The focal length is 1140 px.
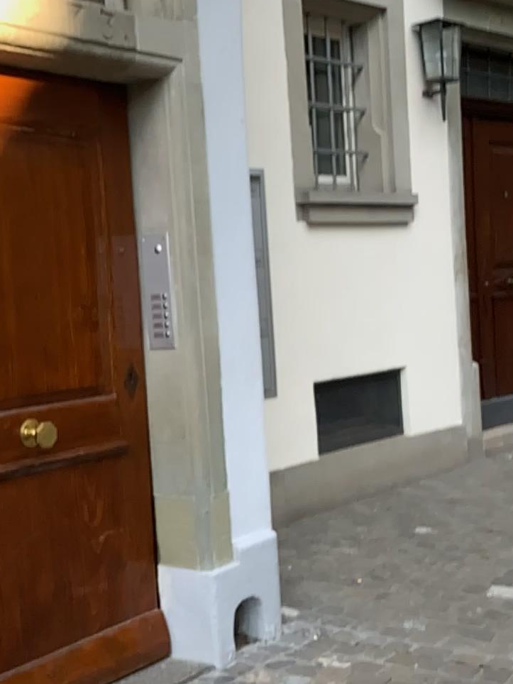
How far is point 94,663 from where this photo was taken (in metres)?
3.33

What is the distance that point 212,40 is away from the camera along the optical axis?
3463 millimetres

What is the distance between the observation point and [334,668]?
3.32m

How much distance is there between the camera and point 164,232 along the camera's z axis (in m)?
3.50

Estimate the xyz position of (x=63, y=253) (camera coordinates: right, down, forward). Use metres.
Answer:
(-0.57, -0.26, 3.34)

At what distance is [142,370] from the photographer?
3.53 m

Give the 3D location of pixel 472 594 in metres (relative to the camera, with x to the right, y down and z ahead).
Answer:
(0.73, 0.84, 3.86)

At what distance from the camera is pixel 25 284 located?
322 centimetres

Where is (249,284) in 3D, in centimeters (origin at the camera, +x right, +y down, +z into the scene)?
(-2, -19, 383)

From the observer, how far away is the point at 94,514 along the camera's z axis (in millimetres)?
3424

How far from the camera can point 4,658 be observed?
3120mm

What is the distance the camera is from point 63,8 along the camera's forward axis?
3045 millimetres
